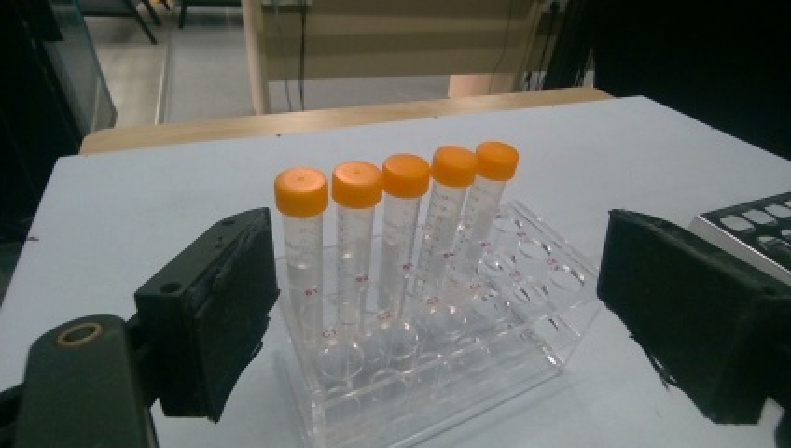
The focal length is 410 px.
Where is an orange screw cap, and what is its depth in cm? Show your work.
Pixel: (405, 168)
Endpoints: (383, 176), (430, 176)
Size in the image = 430 − 383 = 47 px
Actual size ≈ 2.0 cm
Distance = focal length × actual size ÷ size in the image = 410 × 2.0 ÷ 47 = 17.4 cm
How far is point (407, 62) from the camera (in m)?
1.681
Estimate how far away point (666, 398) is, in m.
0.233
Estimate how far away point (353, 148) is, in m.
0.438
